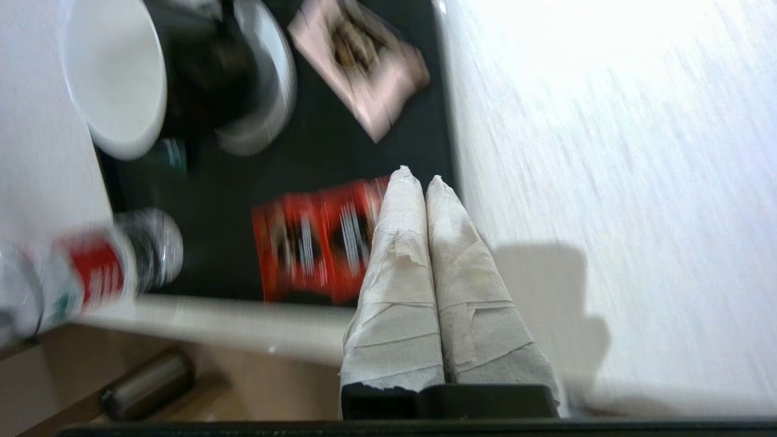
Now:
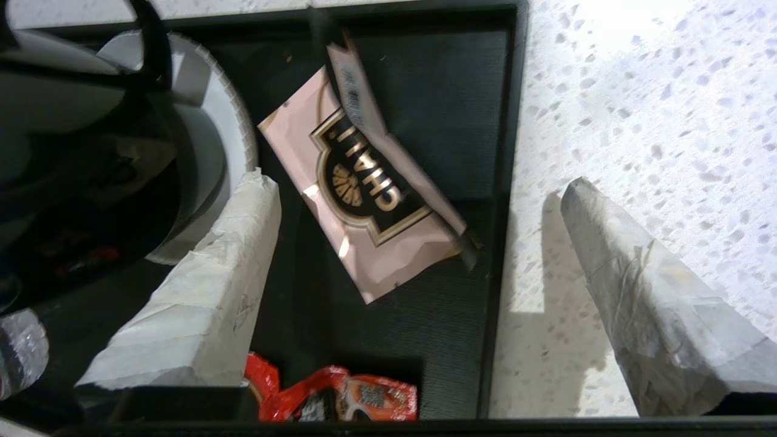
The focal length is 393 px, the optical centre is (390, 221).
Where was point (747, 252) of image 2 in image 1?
[588, 30]
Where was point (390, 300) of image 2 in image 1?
[387, 139]
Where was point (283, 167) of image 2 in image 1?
[310, 71]
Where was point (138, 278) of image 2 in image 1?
[231, 183]
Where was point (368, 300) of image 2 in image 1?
[375, 142]
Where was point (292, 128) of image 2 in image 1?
[311, 42]
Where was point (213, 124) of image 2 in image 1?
[265, 51]
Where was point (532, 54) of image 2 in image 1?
out of view
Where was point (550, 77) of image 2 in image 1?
out of view
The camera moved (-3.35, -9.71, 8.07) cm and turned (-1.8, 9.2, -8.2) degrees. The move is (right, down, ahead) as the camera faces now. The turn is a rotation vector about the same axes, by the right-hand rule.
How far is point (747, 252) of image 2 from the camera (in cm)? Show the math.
Same point in image 1: (588, 30)
Lens distortion: small
Corrected for the turn = (588, 30) rotated by (1.8, -9.2, 8.2) degrees = (541, 53)
Disparity in x = 541 - 747 = -206 px
Pixels from centre = 541 - 390 = 151 px
Depth = (focal length × move right - pixels from centre × move ahead) / disparity = (393 × (-3.35) - 151 × 8.07) / (-206) = (-1316.55 - 1218.57) / (-206) = -2535.12 / (-206) = 12.3 cm
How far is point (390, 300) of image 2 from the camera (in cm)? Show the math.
Same point in image 1: (387, 139)
Lens distortion: small
Corrected for the turn = (387, 139) rotated by (1.8, -9.2, 8.2) degrees = (336, 121)
Disparity in y = 121 - 300 = -179 px
Pixels from centre = 121 - 221 = -100 px
Depth = (focal length × move down - pixels from centre × move ahead) / disparity = (393 × (-9.71) - (-100) × 8.07) / (-179) = (-3816.03 - (-807)) / (-179) = -3009.03 / (-179) = 16.8 cm
